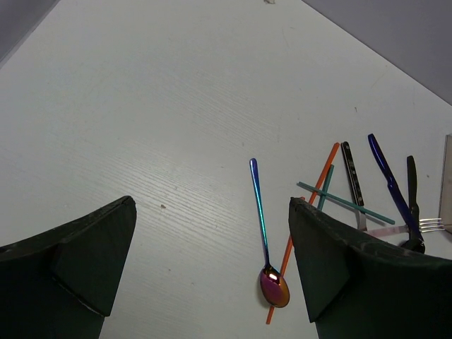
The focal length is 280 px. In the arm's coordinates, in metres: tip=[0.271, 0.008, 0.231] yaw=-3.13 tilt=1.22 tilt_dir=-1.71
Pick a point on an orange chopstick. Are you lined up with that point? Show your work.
Orange chopstick: at (336, 145)
Spot straight below the gripper: (151, 235)
Gap right in the image ≈ 0.302 m
Gap up in the image ≈ 0.162 m
Image right, in the arm's axes = (cos(yaw), sin(yaw)) = (cos(-3.13), sin(-3.13)) = (-1.000, -0.012)
Image up, in the arm's axes = (-sin(yaw), cos(yaw)) = (0.012, -1.000)
Move = gap right × image right + gap up × image up = 0.302 × (-1.000, -0.012) + 0.162 × (0.012, -1.000) = (-0.300, -0.166) m
New position = tip + move = (0.271, 0.008) + (-0.300, -0.166) = (-0.029, -0.158) m
Length of the move = √((-0.300)² + (-0.166)²) = 0.343 m
Lined up (within 0.02 m)? 0.343 ≥ 0.02, so no
